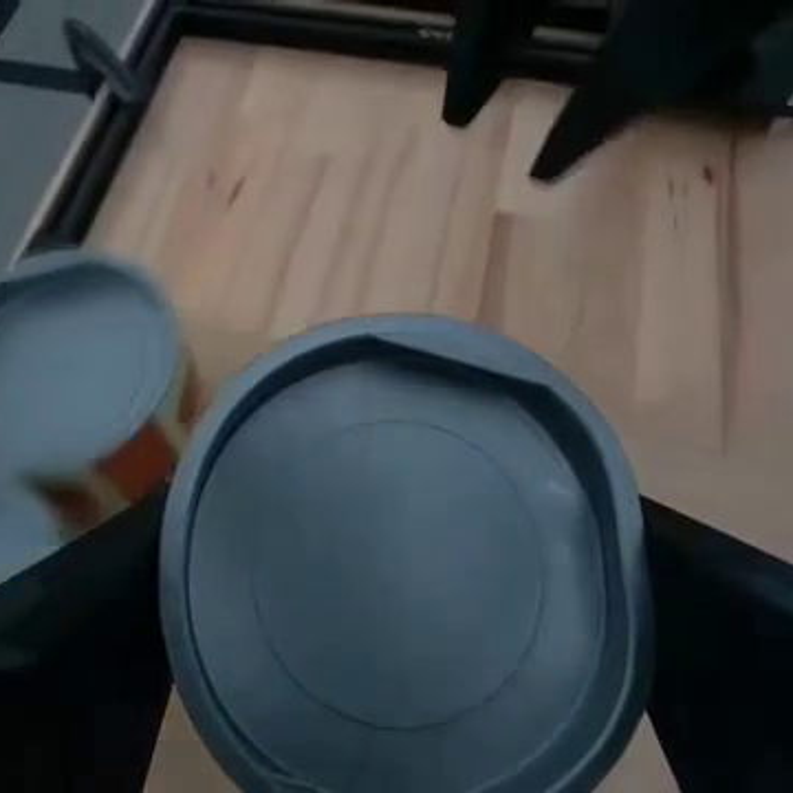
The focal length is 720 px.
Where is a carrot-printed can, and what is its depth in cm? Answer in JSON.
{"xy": [64, 388], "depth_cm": 17.9}
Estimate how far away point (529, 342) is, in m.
0.403
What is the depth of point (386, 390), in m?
0.101
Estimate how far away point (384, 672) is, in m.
0.090
